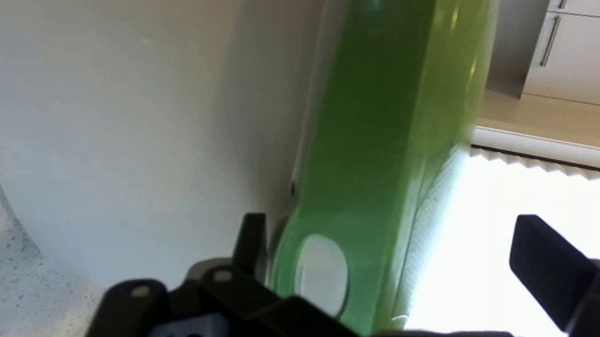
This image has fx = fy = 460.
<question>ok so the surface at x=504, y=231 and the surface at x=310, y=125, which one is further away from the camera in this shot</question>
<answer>the surface at x=504, y=231</answer>
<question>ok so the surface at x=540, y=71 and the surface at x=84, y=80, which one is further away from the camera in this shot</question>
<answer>the surface at x=540, y=71</answer>
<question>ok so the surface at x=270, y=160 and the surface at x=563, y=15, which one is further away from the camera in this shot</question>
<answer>the surface at x=563, y=15</answer>
